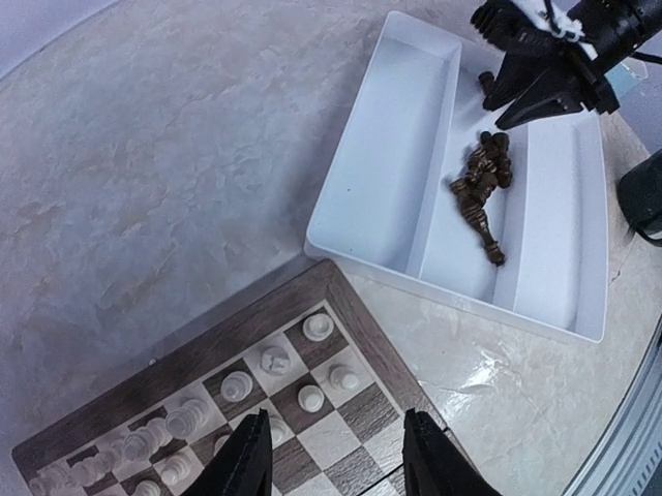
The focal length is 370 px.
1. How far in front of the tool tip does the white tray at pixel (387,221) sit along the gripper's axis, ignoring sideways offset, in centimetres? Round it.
Roughly 20 cm.
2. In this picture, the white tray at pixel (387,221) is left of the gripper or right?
Going by the photo, right.
